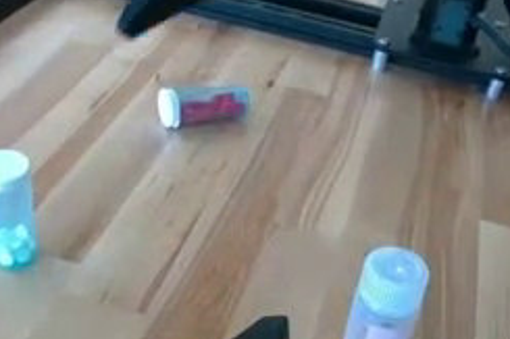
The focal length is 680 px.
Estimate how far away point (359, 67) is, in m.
0.60
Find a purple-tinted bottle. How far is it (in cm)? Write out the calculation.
Location: (386, 308)
Edges: (352, 299), (418, 318)
Apparent size = sqrt((418 - 352)**2 + (318 - 299)**2) = 69 px
Real size ~ 3.3 cm
Depth = focal length * real size / apparent size = 680 * 3.3 / 69 = 32.5 cm
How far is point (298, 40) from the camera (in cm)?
62.4
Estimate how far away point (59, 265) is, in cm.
37.1
